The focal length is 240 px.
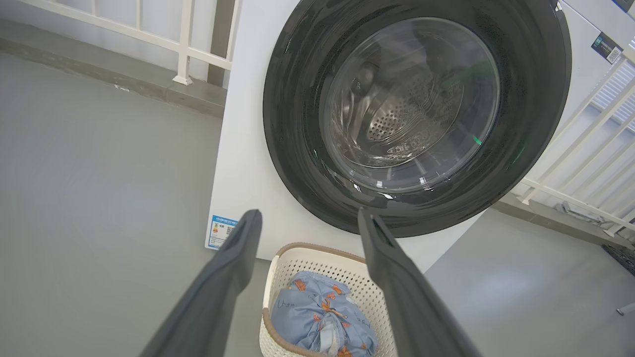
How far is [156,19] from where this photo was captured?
1.02 m

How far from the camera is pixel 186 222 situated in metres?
0.64

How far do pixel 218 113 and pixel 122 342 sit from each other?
91.7cm

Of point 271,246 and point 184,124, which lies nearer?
point 271,246

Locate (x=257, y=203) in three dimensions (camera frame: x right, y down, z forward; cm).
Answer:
(-12.1, 6.3, 50.2)

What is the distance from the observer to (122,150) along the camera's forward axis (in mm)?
769

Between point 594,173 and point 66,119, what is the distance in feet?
8.94

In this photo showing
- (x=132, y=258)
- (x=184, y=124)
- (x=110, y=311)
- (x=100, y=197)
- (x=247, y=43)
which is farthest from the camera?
(x=184, y=124)

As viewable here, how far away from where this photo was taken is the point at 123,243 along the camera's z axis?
1.744ft

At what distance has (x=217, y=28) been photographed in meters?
1.02

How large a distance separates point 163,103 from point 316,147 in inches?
39.85

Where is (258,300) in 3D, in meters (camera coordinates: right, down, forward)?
(-0.129, 0.282, 0.540)

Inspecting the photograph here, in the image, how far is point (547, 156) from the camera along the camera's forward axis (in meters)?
1.44

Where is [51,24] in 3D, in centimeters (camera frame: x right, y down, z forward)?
(-128.2, -72.0, 109.3)

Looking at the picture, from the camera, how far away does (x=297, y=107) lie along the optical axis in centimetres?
38.3

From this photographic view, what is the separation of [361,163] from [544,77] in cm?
31.6

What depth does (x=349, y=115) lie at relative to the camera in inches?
17.66

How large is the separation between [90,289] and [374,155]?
595mm

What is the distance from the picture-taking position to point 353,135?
0.47m

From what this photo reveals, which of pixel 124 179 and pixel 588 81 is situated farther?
pixel 124 179

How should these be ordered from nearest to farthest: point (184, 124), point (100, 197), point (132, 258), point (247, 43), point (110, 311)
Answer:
point (247, 43) → point (110, 311) → point (132, 258) → point (100, 197) → point (184, 124)

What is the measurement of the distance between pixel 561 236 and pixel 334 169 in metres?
1.97

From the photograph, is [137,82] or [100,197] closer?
[100,197]
